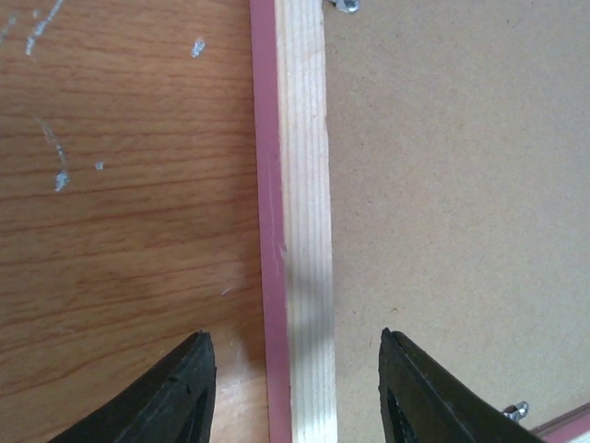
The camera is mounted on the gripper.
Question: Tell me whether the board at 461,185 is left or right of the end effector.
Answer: right

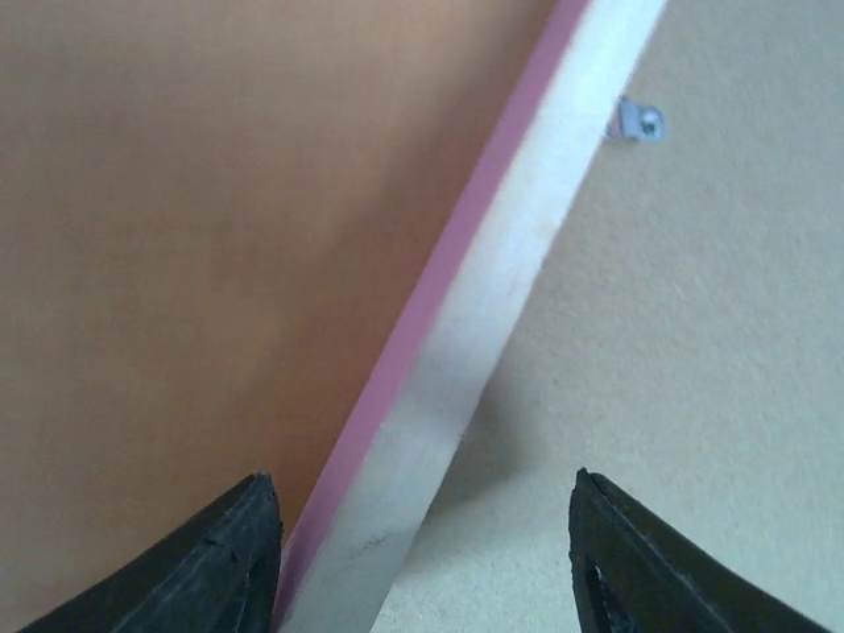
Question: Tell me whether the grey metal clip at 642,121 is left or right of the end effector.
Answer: right

